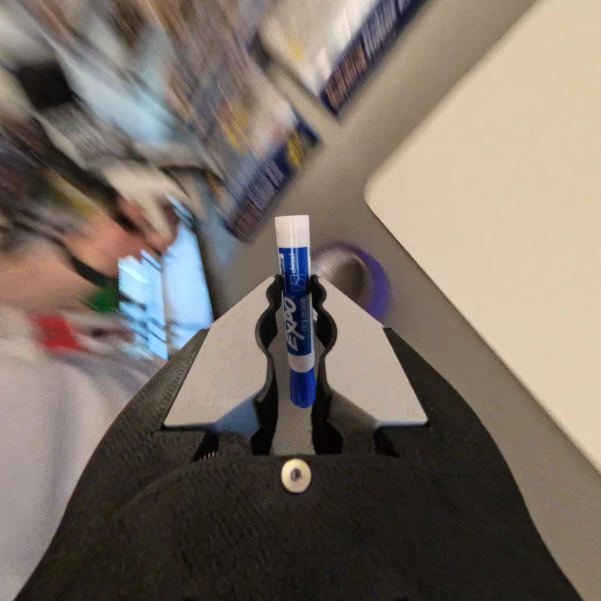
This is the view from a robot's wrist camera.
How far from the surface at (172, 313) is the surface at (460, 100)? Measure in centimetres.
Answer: 222.7 centimetres
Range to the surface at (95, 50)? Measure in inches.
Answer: It's roughly 115.5 inches from the lens.
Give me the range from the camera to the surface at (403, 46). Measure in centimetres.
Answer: 28.0 centimetres.
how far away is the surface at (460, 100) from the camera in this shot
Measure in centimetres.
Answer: Somewhere near 22.9 centimetres.
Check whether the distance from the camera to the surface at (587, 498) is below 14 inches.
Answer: Yes
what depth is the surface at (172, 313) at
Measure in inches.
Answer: 82.0 inches.
